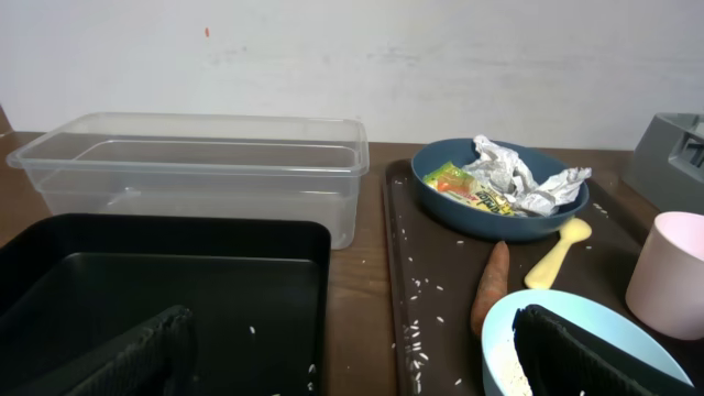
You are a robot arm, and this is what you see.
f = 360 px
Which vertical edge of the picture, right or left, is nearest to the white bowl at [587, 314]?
right

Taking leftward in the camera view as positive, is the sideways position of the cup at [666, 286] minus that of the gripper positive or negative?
negative

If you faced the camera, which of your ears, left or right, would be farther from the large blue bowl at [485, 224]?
right

